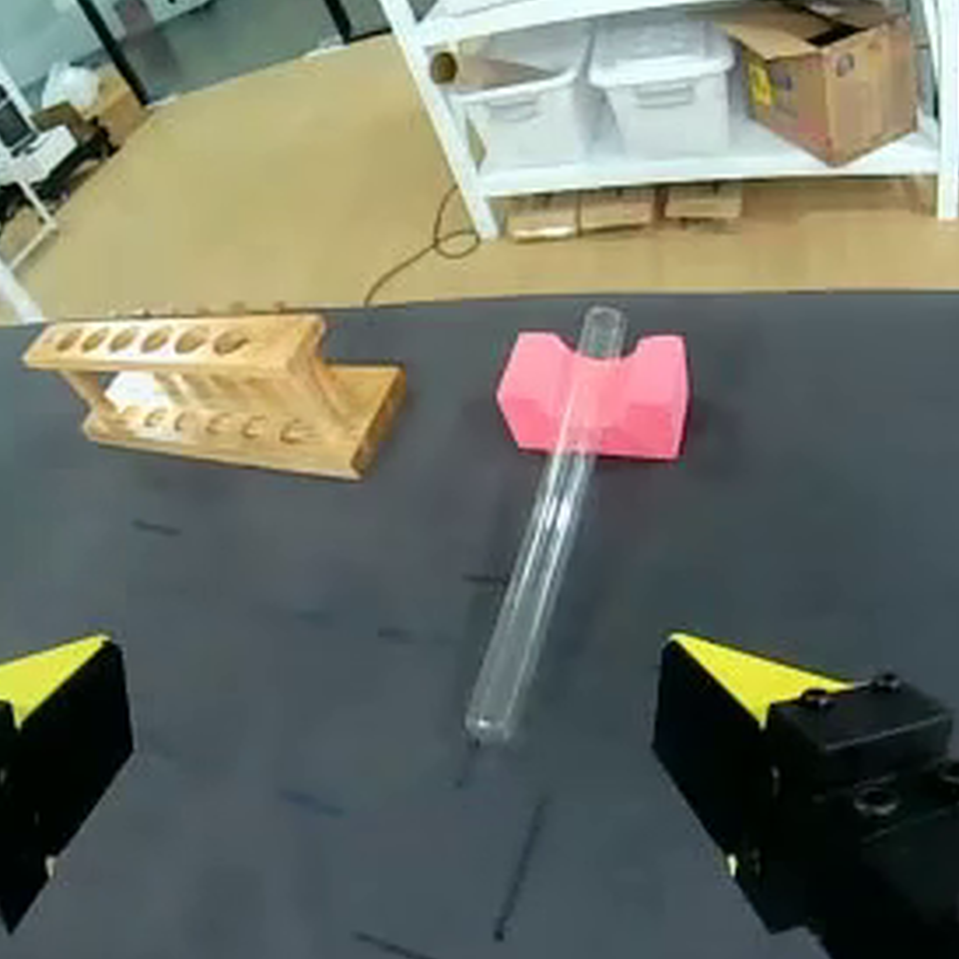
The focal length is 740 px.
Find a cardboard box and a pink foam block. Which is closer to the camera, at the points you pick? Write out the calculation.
Cardboard box: at (831, 82), depth ≈ 117.0 cm
Pink foam block: at (645, 397), depth ≈ 30.3 cm
Compare the depths: 30.3 < 117.0
Answer: pink foam block
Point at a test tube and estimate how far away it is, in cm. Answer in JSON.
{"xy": [519, 631], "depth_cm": 27.6}
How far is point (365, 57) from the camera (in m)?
3.227
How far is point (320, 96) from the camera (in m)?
3.078
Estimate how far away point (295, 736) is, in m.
0.294
